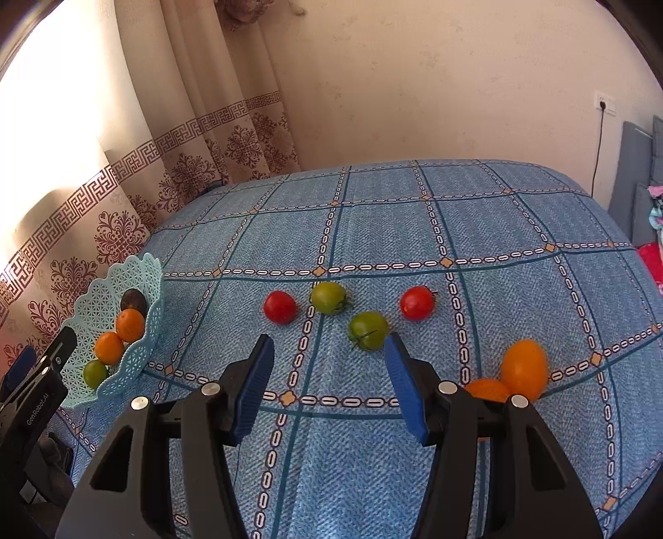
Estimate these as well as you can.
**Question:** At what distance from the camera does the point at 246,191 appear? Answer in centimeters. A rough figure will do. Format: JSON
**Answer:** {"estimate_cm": 47}

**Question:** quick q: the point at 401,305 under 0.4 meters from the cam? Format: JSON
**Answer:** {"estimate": true}

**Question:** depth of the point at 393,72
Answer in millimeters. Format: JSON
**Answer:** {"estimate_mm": 734}

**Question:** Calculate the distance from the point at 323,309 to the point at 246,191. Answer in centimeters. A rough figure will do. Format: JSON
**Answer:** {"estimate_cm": 36}

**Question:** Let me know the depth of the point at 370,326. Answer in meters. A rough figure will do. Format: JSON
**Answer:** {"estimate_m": 0.18}

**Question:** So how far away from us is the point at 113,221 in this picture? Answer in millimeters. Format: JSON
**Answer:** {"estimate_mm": 345}

